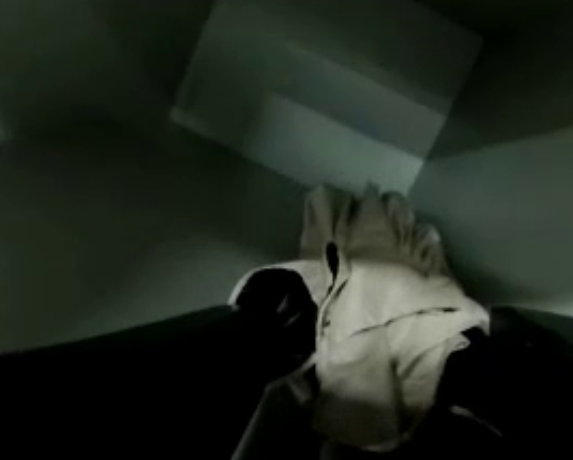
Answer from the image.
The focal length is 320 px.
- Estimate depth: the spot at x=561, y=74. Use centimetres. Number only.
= 11.2
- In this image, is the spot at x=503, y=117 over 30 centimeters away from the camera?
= no
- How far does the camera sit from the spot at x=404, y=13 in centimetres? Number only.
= 24.0
